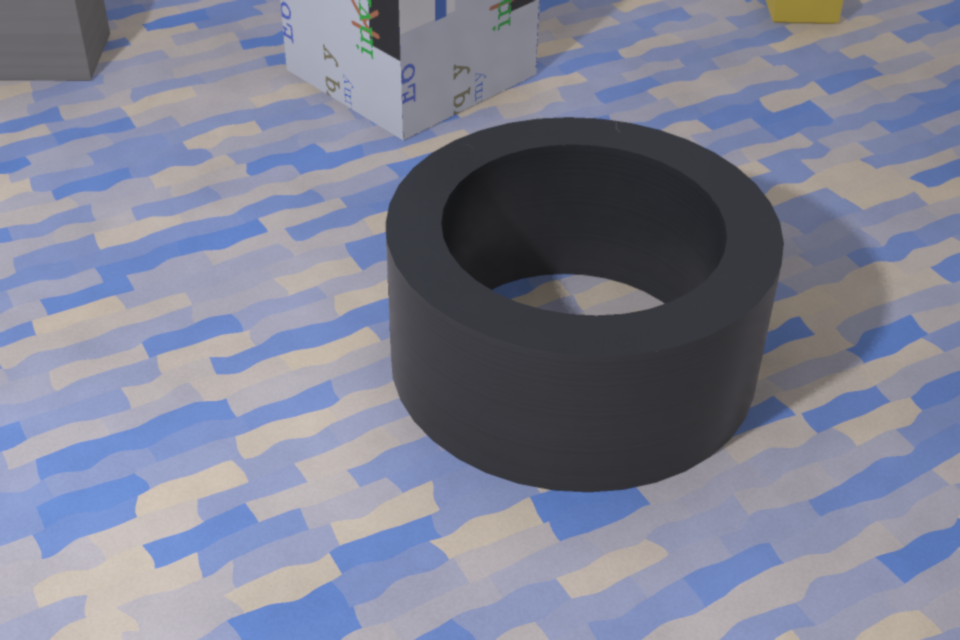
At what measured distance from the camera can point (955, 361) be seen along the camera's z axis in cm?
38.1

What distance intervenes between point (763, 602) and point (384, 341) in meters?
0.134

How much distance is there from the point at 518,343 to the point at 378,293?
3.88 inches

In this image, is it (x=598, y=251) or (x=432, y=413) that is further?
(x=598, y=251)

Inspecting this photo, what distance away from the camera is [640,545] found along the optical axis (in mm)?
327

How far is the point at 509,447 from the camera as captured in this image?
0.335 metres

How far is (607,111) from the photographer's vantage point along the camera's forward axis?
0.482 metres

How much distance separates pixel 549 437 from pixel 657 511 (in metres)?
0.035

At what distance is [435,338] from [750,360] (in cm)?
8.3

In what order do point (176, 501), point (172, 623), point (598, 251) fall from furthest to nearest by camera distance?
1. point (598, 251)
2. point (176, 501)
3. point (172, 623)

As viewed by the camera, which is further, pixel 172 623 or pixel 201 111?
pixel 201 111

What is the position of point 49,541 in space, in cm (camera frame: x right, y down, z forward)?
(-10.7, 5.5, 32.5)

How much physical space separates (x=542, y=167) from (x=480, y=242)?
0.029 metres

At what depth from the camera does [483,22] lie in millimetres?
464

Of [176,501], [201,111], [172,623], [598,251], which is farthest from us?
[201,111]

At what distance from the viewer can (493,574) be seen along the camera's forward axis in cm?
31.9

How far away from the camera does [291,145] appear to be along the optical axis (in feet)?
1.515

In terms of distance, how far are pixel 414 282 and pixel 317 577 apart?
7.6 centimetres

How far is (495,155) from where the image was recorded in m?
0.373

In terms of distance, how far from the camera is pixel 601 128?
0.384 meters

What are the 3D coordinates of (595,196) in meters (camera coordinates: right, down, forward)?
(0.034, -0.037, 0.389)

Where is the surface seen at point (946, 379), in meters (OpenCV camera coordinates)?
(0.134, 0.017, 0.375)
